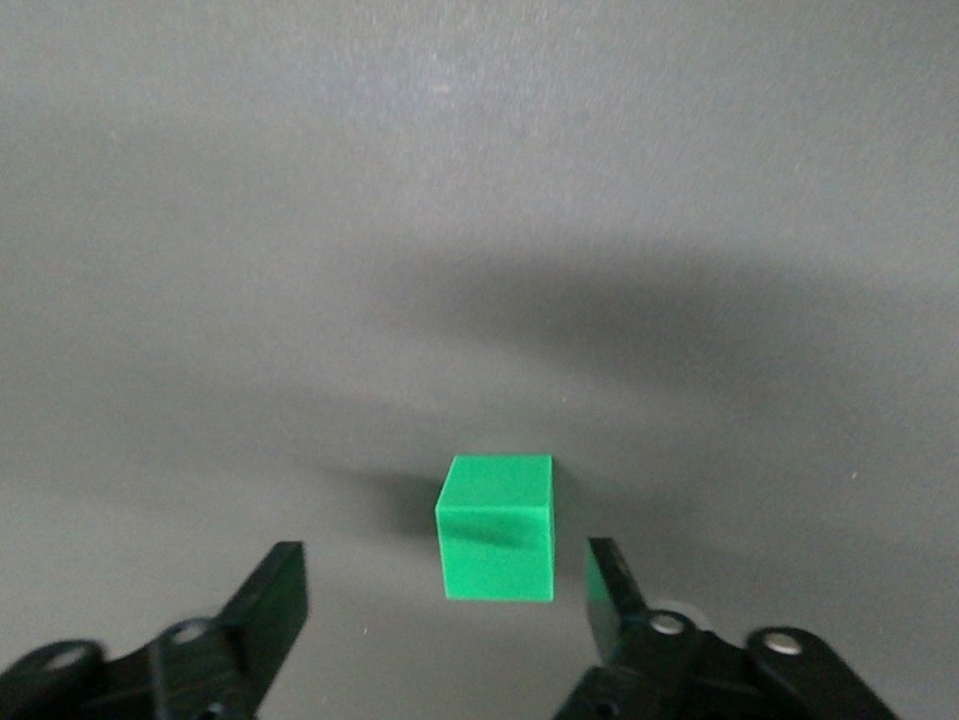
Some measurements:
(1) The gripper should point straight at the green cube located at (495, 506). How far must it move in each in-plane direction?
Solution: Right: 1cm, then up: 2cm
